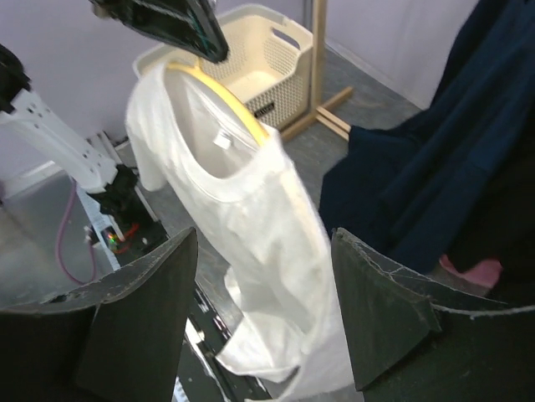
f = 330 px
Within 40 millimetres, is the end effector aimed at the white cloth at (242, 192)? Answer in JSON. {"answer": false}
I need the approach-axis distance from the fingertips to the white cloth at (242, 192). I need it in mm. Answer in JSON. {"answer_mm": 75}
